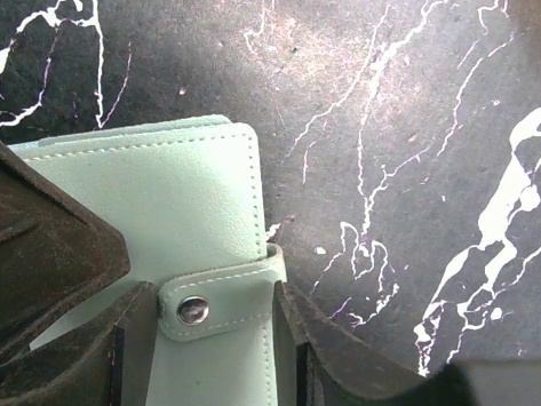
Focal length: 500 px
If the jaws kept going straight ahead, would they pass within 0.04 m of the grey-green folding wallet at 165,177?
yes
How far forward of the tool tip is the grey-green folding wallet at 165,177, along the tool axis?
Around 2.3 cm to go.
